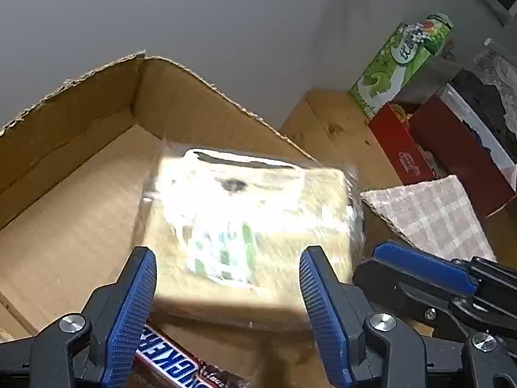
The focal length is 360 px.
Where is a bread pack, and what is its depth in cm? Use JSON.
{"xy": [254, 219], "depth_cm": 16.8}
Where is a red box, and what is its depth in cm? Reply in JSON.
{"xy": [404, 149], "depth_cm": 75.7}
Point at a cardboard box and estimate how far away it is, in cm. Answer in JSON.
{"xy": [52, 149], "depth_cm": 18.9}
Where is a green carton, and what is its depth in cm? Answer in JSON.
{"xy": [404, 57], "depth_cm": 74.2}
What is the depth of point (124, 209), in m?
0.21
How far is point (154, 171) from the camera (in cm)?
18.8
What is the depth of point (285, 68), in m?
0.74
